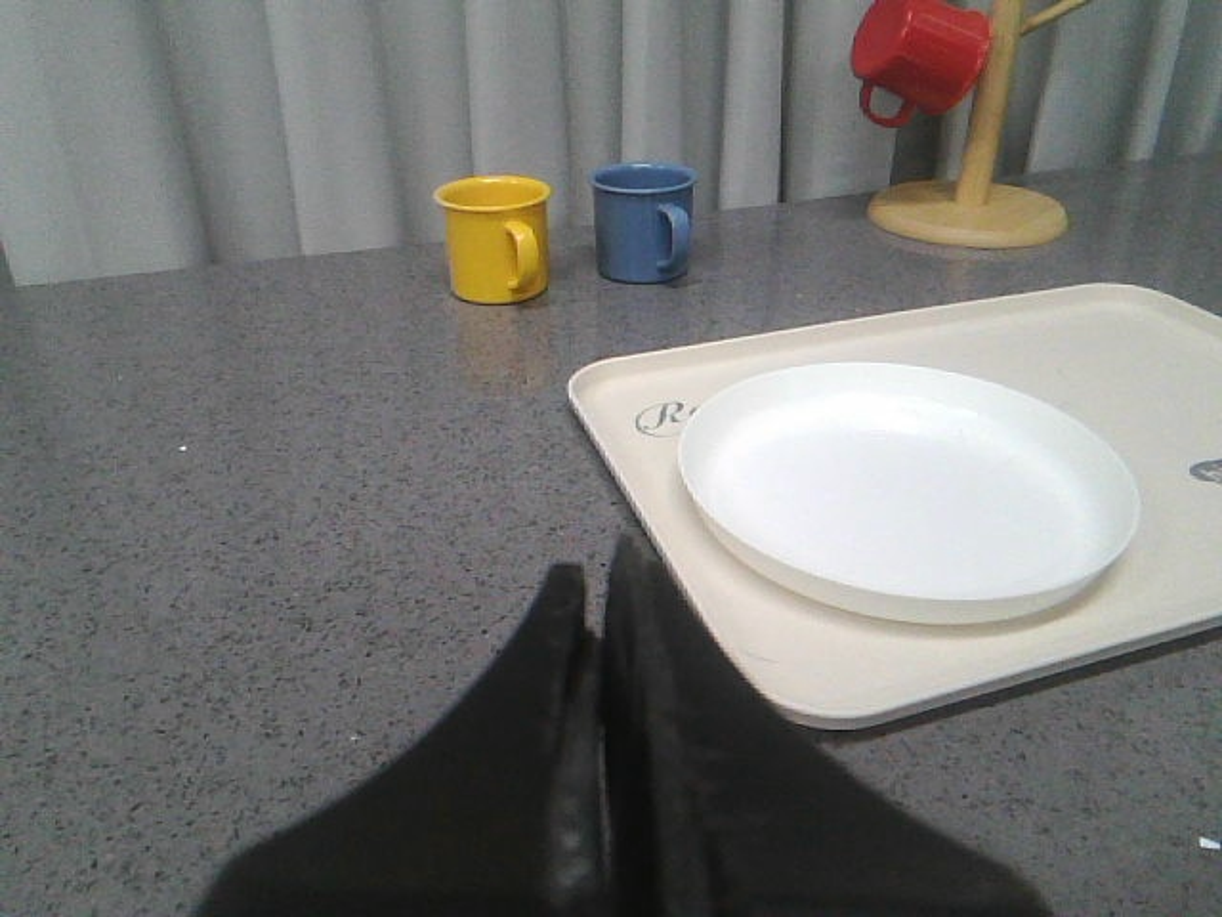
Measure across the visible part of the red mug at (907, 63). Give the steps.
True span ~ 9.0 cm
Endpoints: (852, 63), (984, 63)
Span in pixels = 984 - 852 = 132 px
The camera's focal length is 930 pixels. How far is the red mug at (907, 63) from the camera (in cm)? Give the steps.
Distance = focal length * true span / span in pixels = 930 * 9.0 / 132 = 63.4 cm
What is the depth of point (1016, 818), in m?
0.267
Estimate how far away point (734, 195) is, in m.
0.809
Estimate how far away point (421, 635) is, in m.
0.340
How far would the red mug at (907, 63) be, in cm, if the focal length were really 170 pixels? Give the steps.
Distance = focal length * true span / span in pixels = 170 * 9.0 / 132 = 11.6 cm
